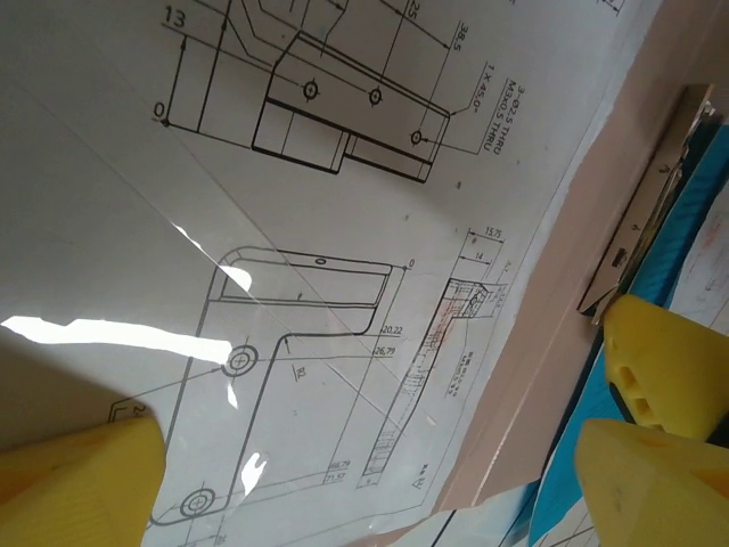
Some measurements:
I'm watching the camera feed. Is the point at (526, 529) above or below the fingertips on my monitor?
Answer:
below
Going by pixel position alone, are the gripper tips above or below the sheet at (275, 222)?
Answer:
below
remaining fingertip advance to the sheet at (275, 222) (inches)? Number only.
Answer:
0.5
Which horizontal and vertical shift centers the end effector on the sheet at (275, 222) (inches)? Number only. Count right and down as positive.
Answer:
-0.7, -1.7
